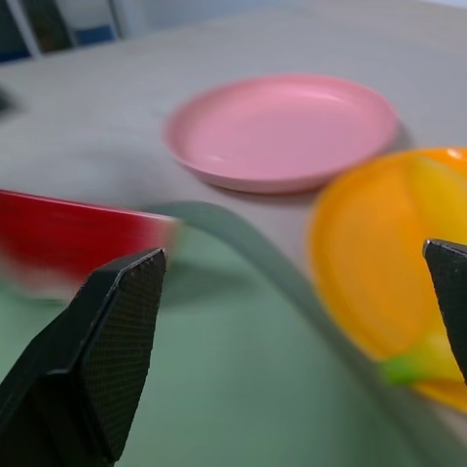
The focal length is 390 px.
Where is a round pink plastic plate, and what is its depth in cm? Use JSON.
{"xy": [271, 133], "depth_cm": 34.6}
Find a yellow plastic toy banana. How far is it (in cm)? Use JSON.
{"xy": [455, 213], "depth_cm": 22.1}
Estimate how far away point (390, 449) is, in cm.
14.5
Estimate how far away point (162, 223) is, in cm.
18.5
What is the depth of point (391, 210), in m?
0.247
